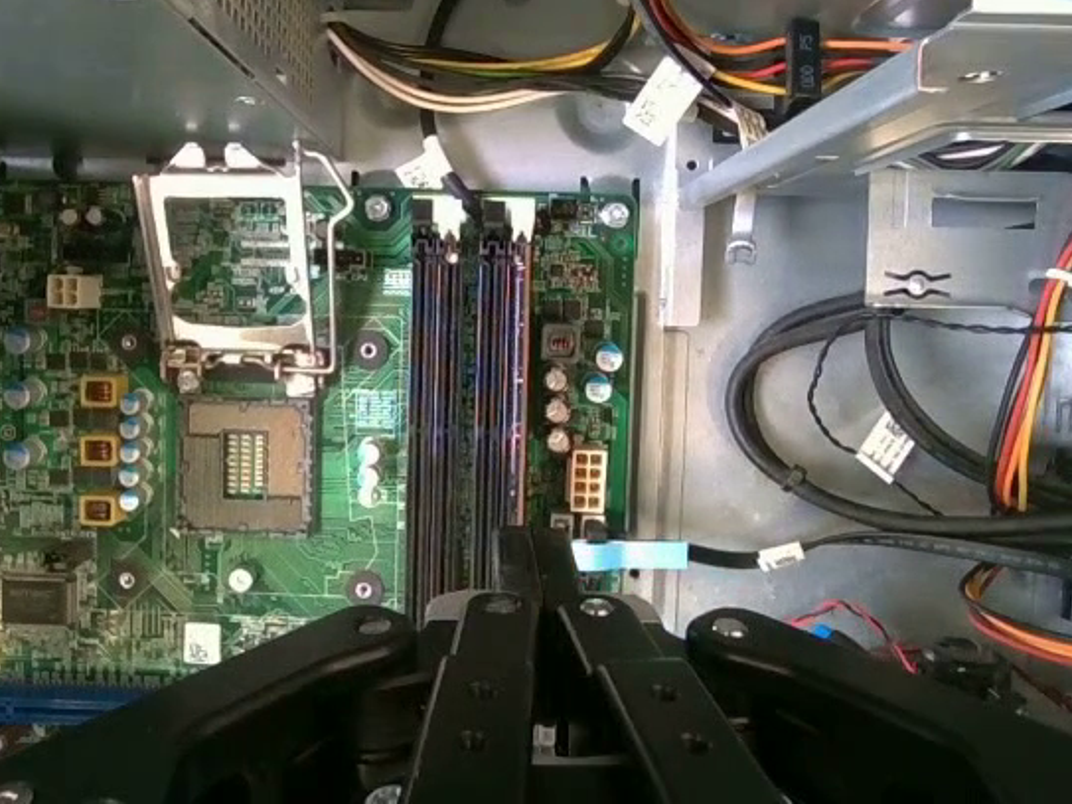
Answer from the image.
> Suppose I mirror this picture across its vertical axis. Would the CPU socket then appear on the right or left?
right
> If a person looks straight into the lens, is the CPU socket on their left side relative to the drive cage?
no
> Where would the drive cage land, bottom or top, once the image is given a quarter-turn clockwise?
bottom
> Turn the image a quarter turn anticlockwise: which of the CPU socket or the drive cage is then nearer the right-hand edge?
the CPU socket
